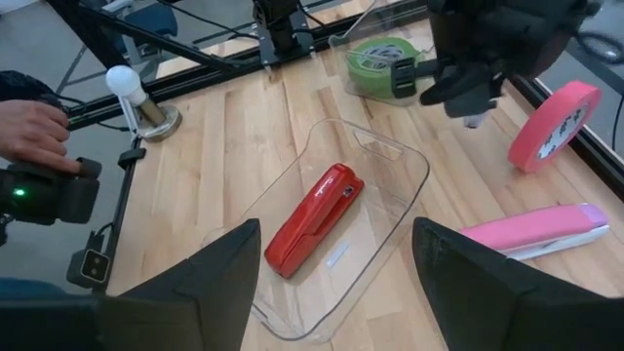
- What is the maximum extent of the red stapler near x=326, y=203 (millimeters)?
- It measures roughly 168 millimeters.
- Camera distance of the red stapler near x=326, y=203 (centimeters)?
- About 42.1 centimeters from the camera.
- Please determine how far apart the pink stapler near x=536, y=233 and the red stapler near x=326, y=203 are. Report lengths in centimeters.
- About 23.6 centimeters apart.
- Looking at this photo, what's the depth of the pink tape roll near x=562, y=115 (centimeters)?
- The pink tape roll near x=562, y=115 sits about 35.1 centimeters away.
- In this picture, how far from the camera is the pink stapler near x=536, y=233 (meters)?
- The camera is 0.326 meters from the pink stapler near x=536, y=233.
